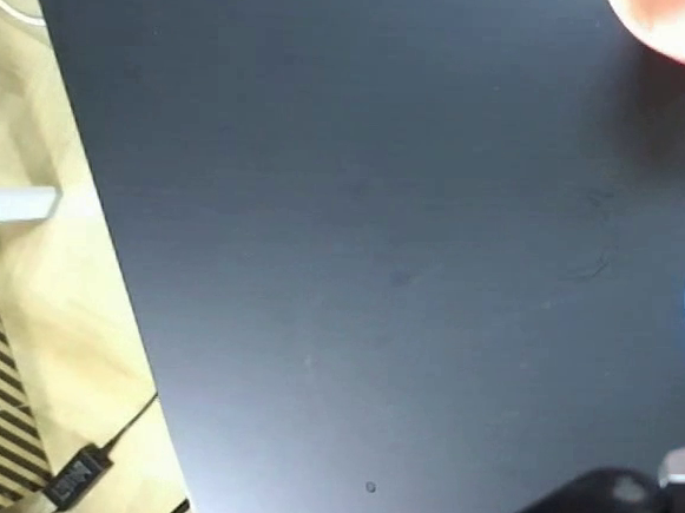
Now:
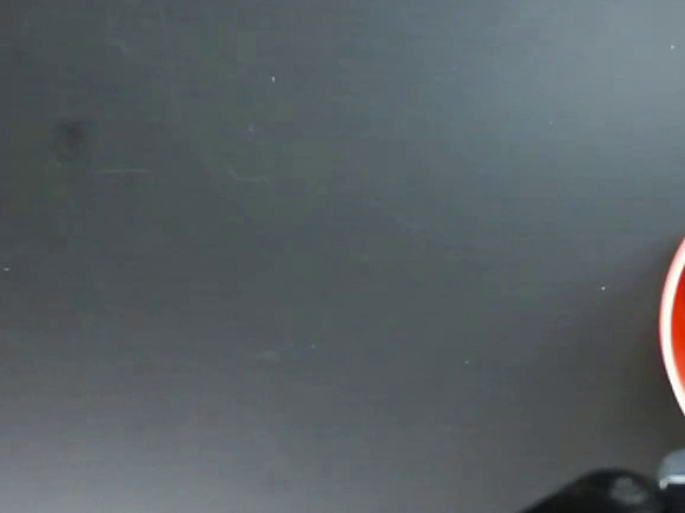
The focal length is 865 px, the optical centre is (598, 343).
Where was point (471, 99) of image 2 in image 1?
out of view
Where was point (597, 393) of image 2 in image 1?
[596, 112]
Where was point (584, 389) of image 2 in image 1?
[586, 109]
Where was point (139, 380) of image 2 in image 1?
[257, 116]
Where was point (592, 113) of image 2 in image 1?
out of view
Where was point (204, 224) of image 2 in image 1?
out of view
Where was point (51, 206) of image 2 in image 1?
out of view
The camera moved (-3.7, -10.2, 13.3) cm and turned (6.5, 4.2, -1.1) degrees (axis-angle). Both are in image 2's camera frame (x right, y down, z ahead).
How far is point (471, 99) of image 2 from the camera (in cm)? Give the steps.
In image 1: out of view, so can't triangulate
Estimated depth ≈ 38.6 cm
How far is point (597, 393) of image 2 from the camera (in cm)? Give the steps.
In image 1: (596, 112)
Lens distortion: small
Without the rotation = (596, 112) rotated by (-6.5, -4.2, 1.1) degrees = (537, 213)
Shift in y = 213 − 393 = -180 px
Pixels from centre = 213 − 343 = -130 px
Depth = (focal length × move down − pixels from centre × move ahead) ÷ shift = (865 × (-10.2) − (-130) × 13.3) ÷ (-180) = (-8823 − (-1729)) ÷ (-180) = -7094 ÷ (-180) = 39.4 cm
